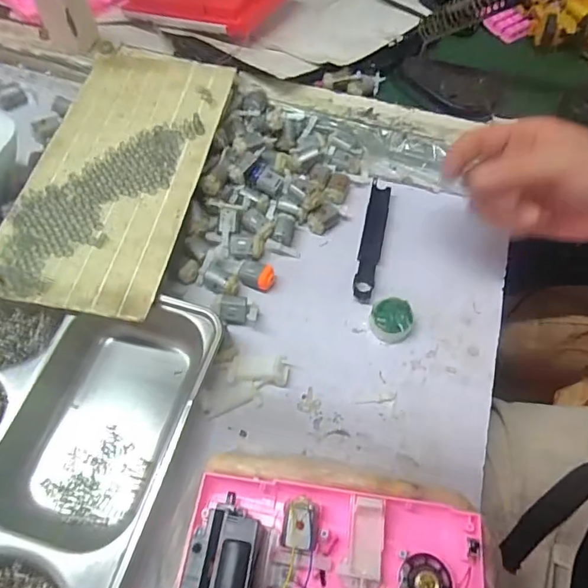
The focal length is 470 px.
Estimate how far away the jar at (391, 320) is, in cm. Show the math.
Edge pixels: (391, 297), (391, 343)
Physical span ≈ 3.6 cm
Span in the image = 343 − 297 = 46 px
Depth = focal length × physical span ÷ span in the image = 470 × 3.6 ÷ 46 = 36.8 cm
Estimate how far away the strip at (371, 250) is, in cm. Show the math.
Edge pixels: (382, 187), (359, 302)
Physical span ≈ 10.4 cm
Span in the image = √((382 − 359)² + (302 − 187)²) = 117 px
Depth = focal length × physical span ÷ span in the image = 470 × 10.4 ÷ 117 = 41.8 cm
